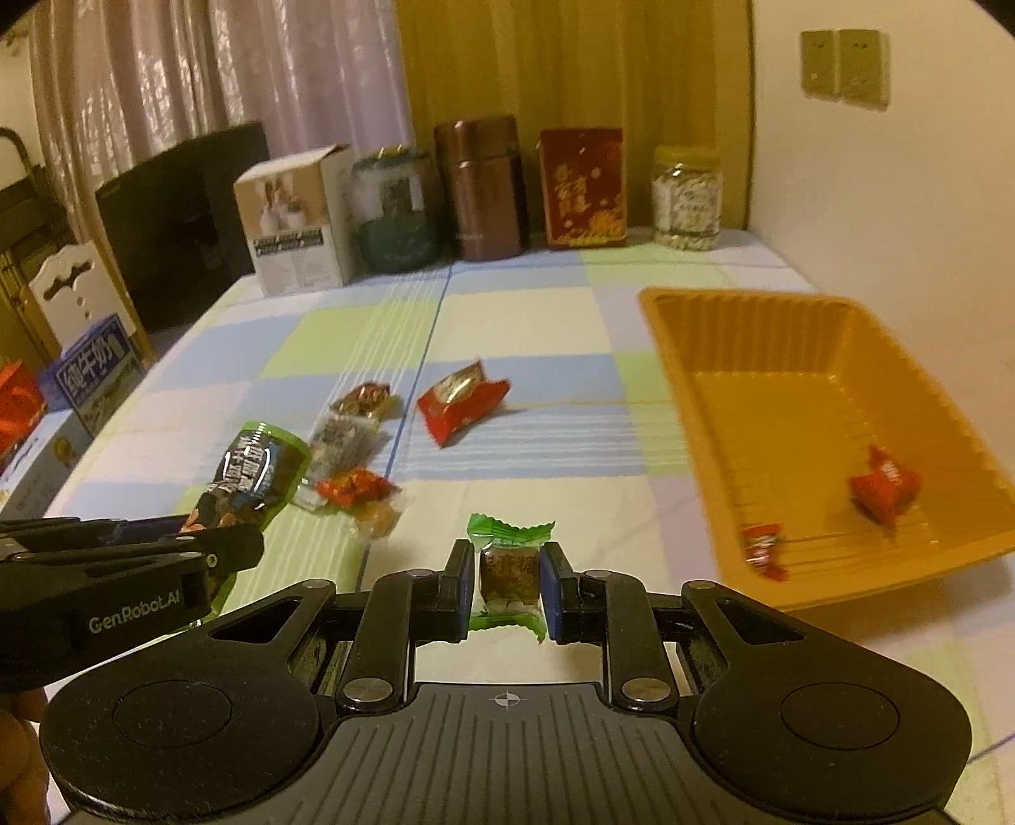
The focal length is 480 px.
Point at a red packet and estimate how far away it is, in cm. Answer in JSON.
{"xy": [460, 405], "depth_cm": 33.7}
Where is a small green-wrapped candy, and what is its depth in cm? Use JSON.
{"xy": [507, 567], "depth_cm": 13.5}
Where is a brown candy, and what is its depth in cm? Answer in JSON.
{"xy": [369, 399], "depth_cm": 36.2}
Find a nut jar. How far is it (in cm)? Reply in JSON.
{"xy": [689, 196], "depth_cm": 52.7}
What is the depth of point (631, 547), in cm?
25.5
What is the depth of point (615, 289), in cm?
50.4
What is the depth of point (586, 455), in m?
0.314
